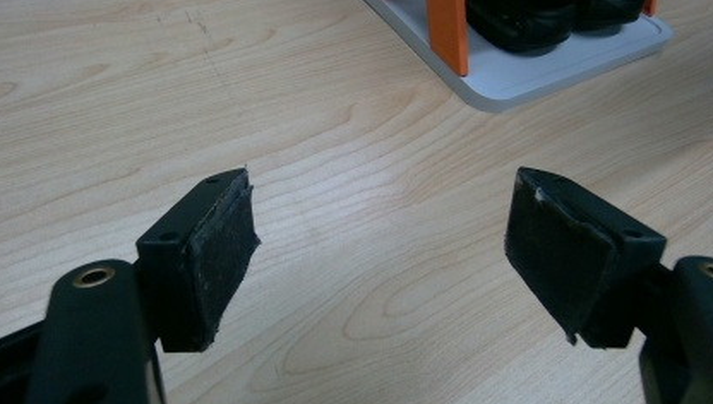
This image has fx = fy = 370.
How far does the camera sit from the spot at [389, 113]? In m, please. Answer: 0.251 m.
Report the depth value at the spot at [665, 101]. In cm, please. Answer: 30.0 cm.
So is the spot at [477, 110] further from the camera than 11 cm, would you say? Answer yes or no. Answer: Yes.
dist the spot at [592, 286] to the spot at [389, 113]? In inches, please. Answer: 7.6 in.
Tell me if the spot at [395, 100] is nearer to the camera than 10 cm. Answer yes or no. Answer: No.
